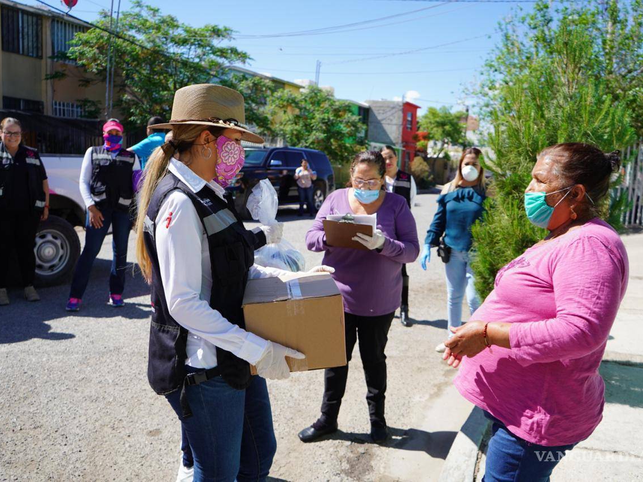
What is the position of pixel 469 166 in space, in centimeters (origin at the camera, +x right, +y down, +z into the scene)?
(139, -70, 521)

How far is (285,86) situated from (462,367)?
108ft

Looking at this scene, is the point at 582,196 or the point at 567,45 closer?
the point at 582,196

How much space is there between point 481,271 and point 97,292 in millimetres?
4918

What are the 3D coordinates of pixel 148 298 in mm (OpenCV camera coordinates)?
(-2198, 726, 7024)

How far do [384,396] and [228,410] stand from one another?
193cm

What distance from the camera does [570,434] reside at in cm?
200

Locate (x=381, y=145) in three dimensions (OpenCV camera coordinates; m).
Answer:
(4.71, -7.55, 43.65)

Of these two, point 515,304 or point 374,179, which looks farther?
point 374,179

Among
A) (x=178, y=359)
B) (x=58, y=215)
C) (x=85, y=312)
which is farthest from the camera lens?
(x=58, y=215)

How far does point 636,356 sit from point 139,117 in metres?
18.8

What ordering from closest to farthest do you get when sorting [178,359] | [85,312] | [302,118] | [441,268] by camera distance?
[178,359]
[85,312]
[441,268]
[302,118]

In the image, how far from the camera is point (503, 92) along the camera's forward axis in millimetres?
4448

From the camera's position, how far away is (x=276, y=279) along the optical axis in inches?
92.5

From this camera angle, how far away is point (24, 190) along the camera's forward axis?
6.28 m

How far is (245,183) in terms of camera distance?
1469cm

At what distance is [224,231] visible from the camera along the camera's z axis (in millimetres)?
2065

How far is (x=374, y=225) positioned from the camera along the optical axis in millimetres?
3420

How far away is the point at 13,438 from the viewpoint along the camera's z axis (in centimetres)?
354

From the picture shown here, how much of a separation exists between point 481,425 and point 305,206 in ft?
48.2

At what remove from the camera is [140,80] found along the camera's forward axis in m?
20.3

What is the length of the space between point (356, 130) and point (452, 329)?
2890 centimetres

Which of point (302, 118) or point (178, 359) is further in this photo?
point (302, 118)
